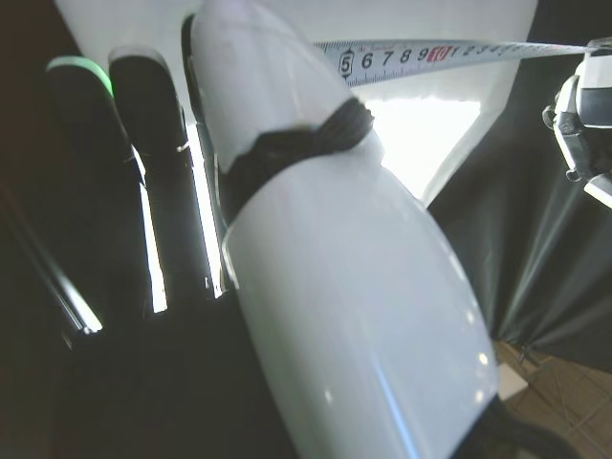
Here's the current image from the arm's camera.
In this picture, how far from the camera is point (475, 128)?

50.0cm

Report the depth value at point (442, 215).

73.8cm

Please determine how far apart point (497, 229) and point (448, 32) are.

47.7cm

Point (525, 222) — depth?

64.3cm

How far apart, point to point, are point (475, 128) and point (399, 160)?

15.6cm

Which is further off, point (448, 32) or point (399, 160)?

Point (399, 160)

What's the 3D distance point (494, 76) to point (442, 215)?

36.4cm

